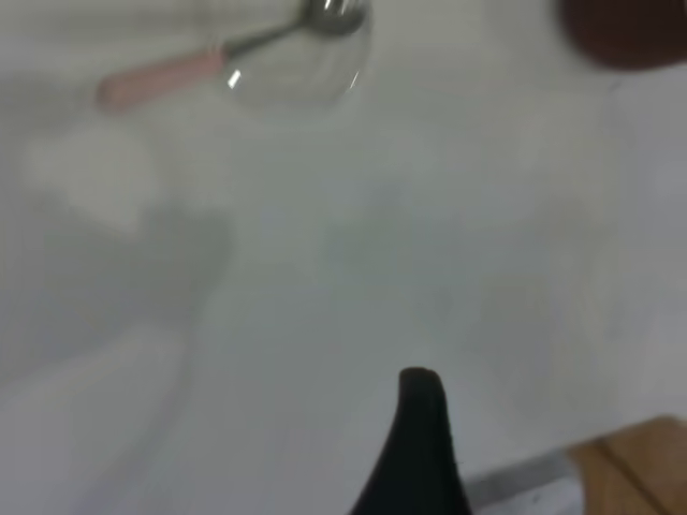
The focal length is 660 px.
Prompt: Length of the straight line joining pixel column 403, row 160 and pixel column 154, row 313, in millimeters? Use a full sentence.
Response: Pixel column 403, row 160 and pixel column 154, row 313 are 162 mm apart.

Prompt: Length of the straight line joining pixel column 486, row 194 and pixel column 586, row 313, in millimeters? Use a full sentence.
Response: Pixel column 486, row 194 and pixel column 586, row 313 are 123 mm apart.

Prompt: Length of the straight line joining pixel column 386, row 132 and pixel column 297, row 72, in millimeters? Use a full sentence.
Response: Pixel column 386, row 132 and pixel column 297, row 72 are 62 mm apart.

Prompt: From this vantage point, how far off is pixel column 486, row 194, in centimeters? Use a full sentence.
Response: From the lens, pixel column 486, row 194 is about 40.9 cm away.

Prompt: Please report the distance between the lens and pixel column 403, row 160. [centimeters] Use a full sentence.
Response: Along the camera's viewing axis, pixel column 403, row 160 is 38.1 cm out.

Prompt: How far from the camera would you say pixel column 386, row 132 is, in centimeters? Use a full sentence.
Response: Relative to the camera, pixel column 386, row 132 sits at a depth of 37.4 cm.

